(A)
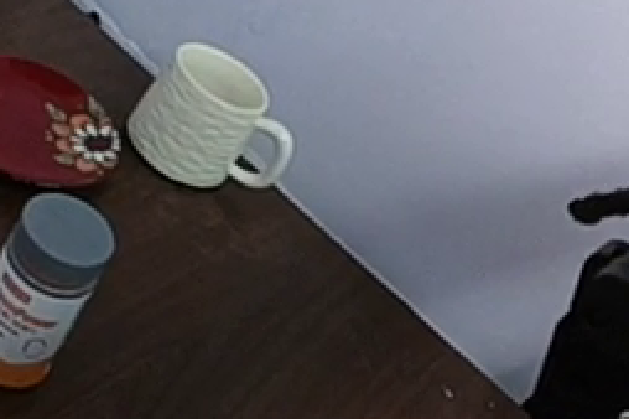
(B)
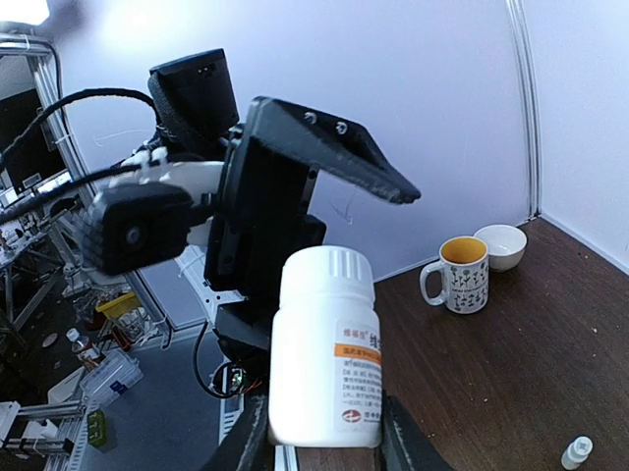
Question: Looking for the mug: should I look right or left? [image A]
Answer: left

